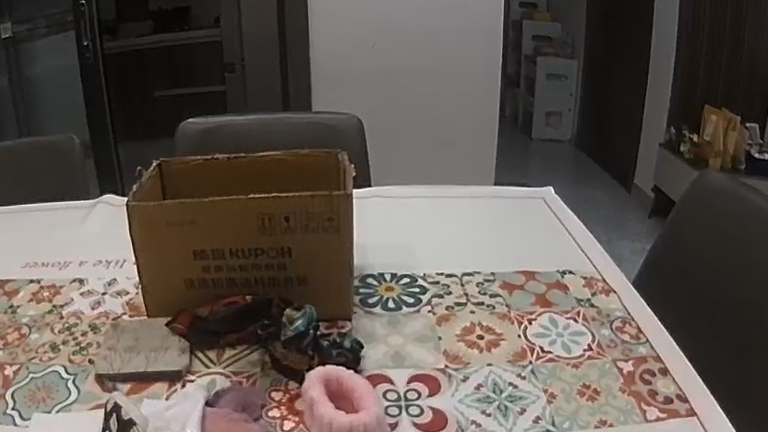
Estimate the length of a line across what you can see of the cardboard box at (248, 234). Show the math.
Physical size ≈ 22.7 cm
Endpoints: (130, 234), (353, 234)
Size in pixels = 353 - 130 = 223 px
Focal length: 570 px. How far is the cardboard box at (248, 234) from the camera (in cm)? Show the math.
Depth = focal length · physical size / size in pixels = 570 · 22.7 / 223 = 58.0 cm
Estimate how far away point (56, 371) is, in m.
0.551
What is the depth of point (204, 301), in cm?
60.1
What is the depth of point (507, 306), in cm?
63.8
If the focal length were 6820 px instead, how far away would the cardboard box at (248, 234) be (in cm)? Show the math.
Depth = focal length · physical size / size in pixels = 6820 · 22.7 / 223 = 694.2 cm
